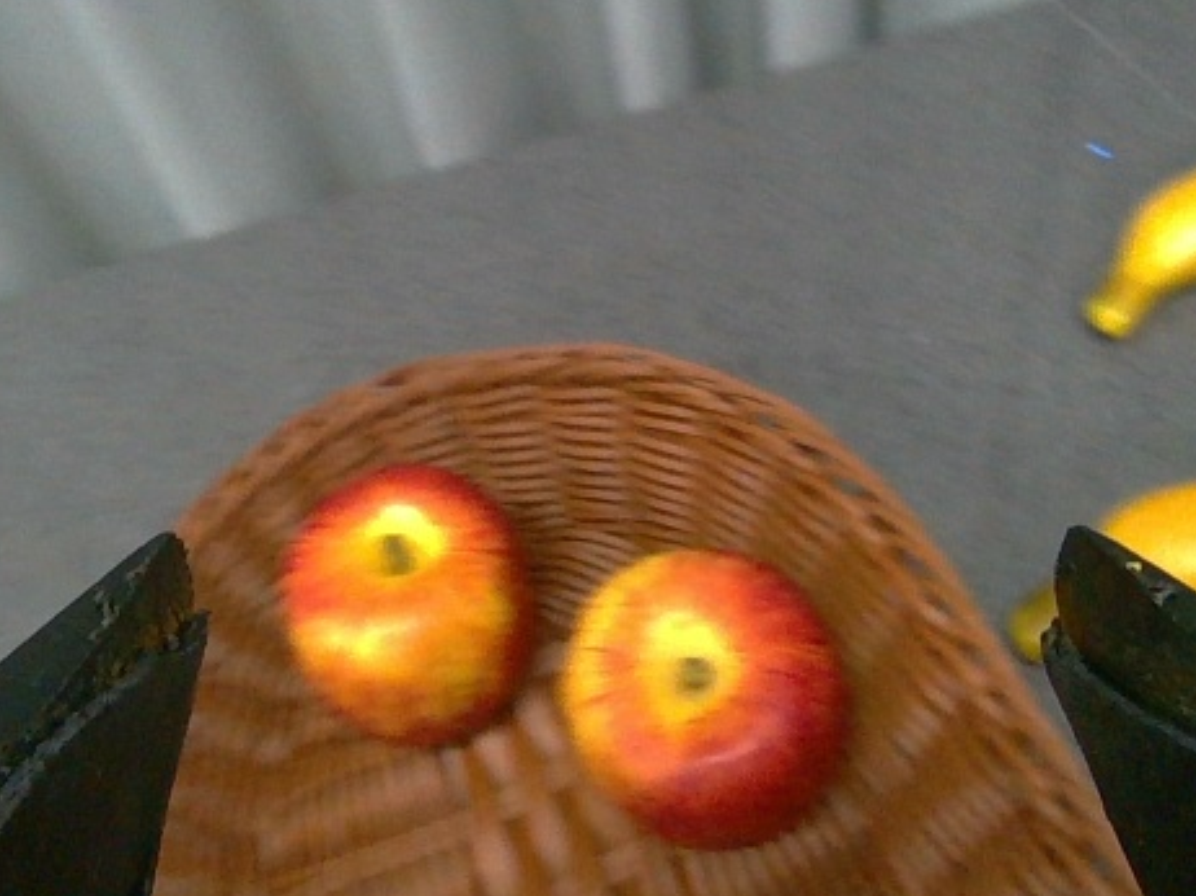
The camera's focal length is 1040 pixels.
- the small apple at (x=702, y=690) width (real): 7 centimeters.
